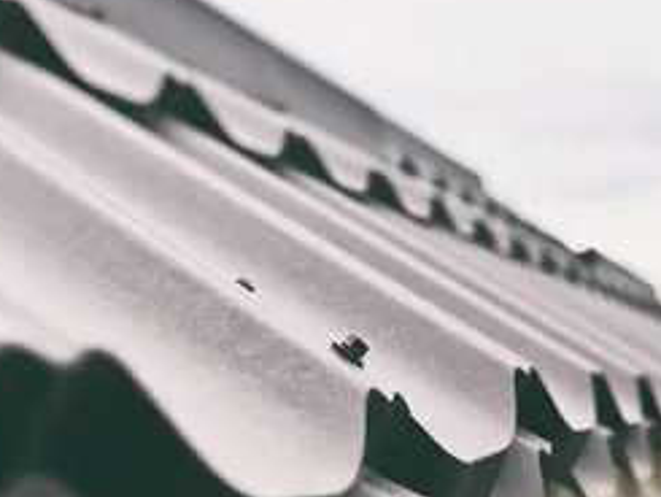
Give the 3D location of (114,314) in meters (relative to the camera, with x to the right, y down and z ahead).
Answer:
(-0.18, 0.06, 1.10)

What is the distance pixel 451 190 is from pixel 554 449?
13.9 feet

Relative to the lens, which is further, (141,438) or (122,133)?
(122,133)

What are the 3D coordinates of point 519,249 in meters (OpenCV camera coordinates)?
(0.75, 0.01, 5.02)

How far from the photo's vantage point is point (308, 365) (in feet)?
3.96

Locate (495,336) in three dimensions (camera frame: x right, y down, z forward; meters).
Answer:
(0.28, 0.15, 2.15)

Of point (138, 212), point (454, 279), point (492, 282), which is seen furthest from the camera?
point (492, 282)

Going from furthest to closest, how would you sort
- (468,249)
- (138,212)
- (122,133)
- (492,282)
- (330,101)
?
1. (330,101)
2. (468,249)
3. (492,282)
4. (122,133)
5. (138,212)

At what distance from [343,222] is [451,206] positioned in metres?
2.13

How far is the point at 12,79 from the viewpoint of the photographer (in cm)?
201

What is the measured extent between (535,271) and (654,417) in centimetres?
234

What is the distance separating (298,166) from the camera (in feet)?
9.74

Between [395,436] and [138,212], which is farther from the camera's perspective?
[138,212]

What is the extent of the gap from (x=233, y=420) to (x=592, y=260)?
7423 millimetres

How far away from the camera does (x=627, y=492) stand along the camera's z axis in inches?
106

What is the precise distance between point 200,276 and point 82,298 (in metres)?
0.20

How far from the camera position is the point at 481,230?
4499mm

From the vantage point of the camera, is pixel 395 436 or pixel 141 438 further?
pixel 395 436

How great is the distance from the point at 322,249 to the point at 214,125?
0.87m

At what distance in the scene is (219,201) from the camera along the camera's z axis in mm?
1891

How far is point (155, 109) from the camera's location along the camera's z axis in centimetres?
252

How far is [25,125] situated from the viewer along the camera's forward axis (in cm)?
187

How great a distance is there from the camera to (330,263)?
1814 mm
